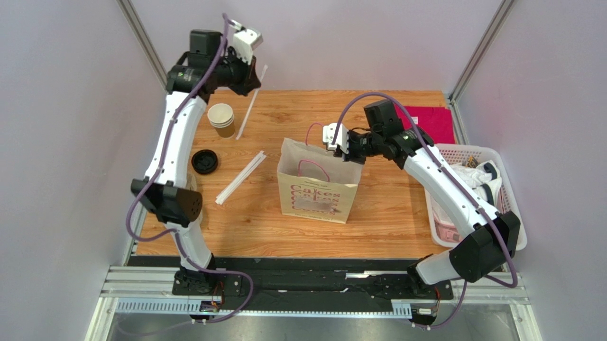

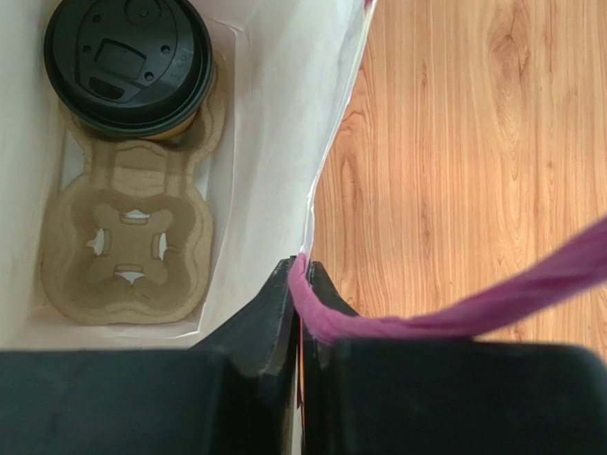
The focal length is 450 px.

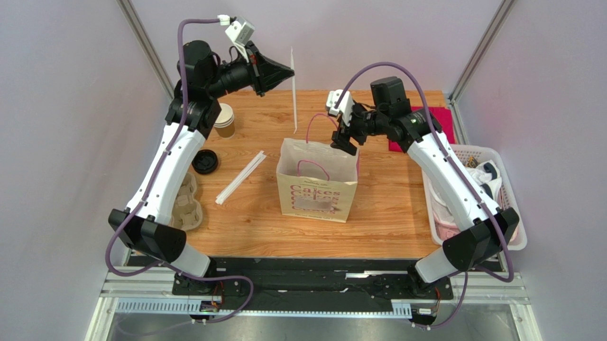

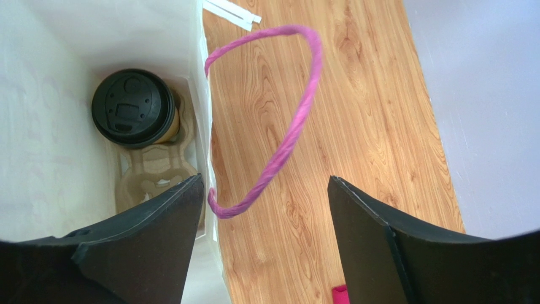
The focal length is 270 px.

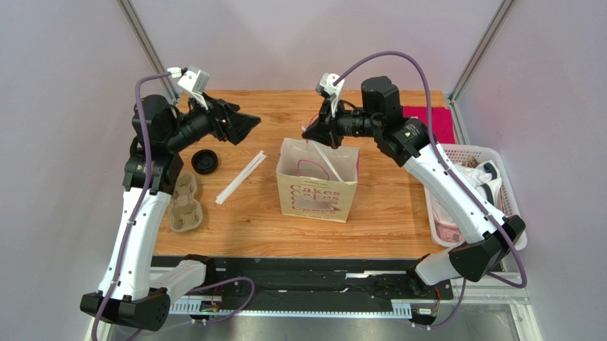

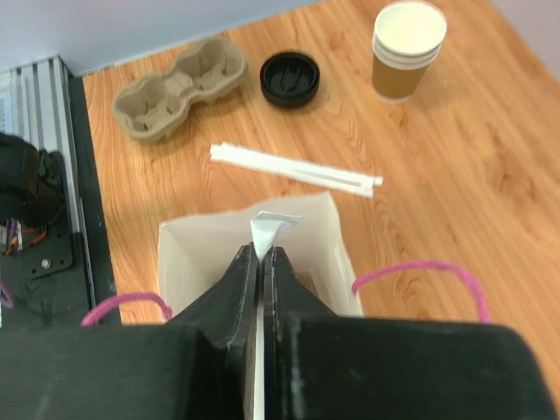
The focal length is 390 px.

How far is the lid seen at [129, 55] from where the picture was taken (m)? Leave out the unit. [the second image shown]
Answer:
0.23
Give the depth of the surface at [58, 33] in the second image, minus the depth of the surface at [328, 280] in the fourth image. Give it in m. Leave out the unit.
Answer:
-0.23
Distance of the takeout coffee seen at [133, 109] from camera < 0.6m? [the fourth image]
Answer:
Yes.
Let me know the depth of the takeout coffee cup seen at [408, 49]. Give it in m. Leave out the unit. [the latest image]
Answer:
0.50
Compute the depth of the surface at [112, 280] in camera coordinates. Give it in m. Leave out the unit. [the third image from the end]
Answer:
0.06
